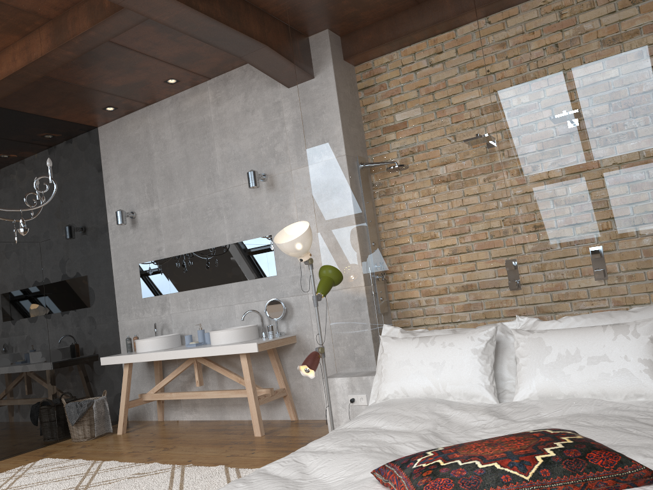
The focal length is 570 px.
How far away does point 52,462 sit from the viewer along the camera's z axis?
4.71 meters

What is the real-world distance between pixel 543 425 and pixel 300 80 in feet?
9.94

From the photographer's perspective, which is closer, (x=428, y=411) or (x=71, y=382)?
(x=428, y=411)

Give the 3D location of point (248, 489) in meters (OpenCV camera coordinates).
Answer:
(-0.28, 0.89, 2.06)

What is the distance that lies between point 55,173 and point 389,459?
5196mm

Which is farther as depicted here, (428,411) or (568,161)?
(568,161)

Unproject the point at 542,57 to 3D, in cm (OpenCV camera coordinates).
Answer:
(130, -113, 340)

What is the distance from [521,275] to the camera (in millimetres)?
3461

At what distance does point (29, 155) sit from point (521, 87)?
4844 mm

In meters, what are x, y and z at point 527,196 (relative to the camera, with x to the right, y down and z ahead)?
(1.22, -0.30, 3.45)

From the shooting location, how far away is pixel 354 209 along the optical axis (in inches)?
160

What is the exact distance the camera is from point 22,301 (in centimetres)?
549

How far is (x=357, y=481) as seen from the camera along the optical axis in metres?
2.00

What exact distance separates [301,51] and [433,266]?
193 centimetres

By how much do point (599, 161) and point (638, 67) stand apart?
0.55 meters

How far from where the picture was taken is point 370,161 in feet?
13.2

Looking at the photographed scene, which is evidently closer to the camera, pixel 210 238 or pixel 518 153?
pixel 518 153

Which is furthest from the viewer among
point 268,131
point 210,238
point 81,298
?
point 81,298

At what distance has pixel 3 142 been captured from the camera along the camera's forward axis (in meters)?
5.60

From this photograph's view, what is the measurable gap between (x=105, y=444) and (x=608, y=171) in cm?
470

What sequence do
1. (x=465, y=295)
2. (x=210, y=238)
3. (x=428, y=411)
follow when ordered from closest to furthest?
(x=428, y=411)
(x=465, y=295)
(x=210, y=238)

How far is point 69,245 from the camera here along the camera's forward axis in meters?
6.02

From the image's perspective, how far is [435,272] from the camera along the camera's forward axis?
12.3ft
